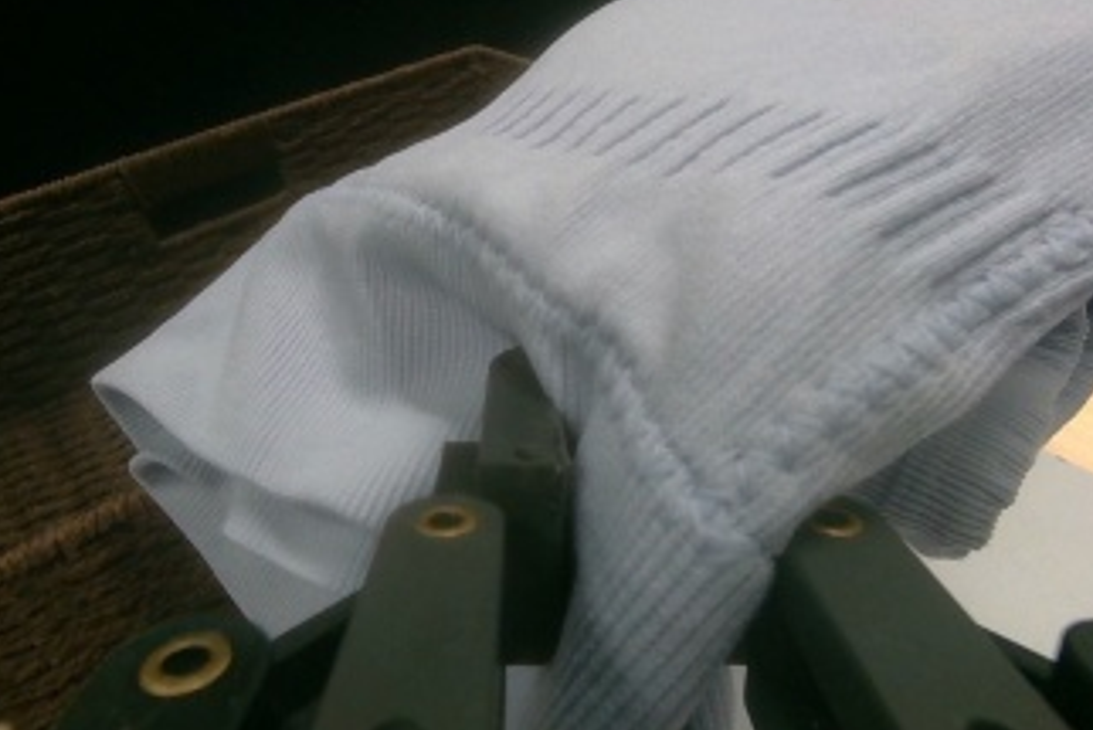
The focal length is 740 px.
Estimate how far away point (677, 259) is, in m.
0.08
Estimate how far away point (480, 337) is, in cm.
10.5
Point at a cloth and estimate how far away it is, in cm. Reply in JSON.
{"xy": [799, 208], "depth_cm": 8.1}
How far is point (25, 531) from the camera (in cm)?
34.6
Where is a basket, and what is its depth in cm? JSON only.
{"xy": [25, 565], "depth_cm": 18.3}
